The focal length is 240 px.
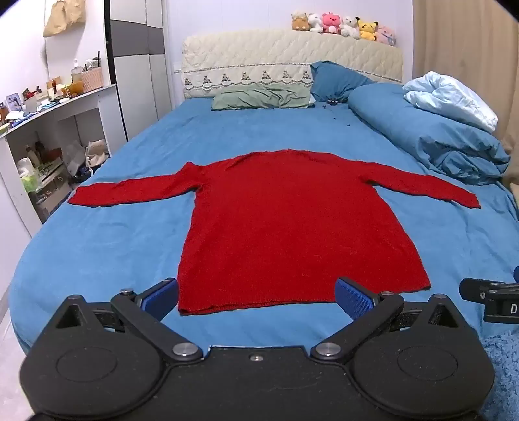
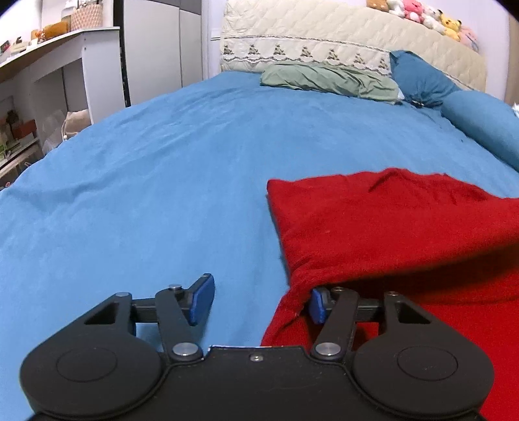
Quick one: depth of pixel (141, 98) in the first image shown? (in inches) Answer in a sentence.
I'd say 48.2 in.

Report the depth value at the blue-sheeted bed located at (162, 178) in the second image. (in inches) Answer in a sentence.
The blue-sheeted bed located at (162, 178) in the second image sits about 9.7 in away.

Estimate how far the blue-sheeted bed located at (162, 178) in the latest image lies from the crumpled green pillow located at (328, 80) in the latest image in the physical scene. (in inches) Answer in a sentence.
It comes to 34.7 in.

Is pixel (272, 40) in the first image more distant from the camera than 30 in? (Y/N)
Y

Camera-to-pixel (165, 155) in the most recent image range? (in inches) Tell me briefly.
11.5 in or so.

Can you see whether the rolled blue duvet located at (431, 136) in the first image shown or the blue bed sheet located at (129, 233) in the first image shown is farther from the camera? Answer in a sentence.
The farther one is the rolled blue duvet.

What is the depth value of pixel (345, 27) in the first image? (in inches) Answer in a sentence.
The camera is 49.1 in from pixel (345, 27) in the first image.

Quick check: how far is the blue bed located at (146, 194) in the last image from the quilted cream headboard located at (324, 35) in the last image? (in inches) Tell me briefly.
Best guess: 52.8 in.

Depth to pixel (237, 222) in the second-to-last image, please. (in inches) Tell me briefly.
Estimated at 17.0 in.

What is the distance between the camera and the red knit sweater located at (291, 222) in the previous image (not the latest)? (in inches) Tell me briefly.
Roughly 16.9 in.

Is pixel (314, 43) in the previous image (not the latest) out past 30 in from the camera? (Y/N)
Y

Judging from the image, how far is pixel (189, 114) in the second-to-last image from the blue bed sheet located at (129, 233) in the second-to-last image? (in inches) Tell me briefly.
approx 39.8 in

